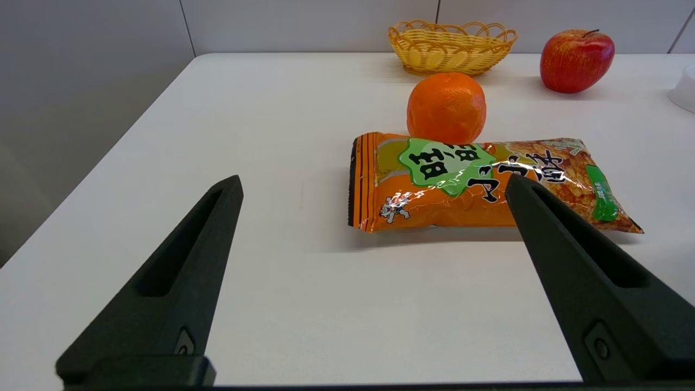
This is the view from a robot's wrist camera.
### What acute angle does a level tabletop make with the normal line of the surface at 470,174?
roughly 69 degrees

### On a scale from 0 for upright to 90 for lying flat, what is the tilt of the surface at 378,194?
roughly 56 degrees

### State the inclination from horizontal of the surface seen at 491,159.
roughly 2 degrees

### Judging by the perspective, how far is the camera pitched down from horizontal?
roughly 40 degrees

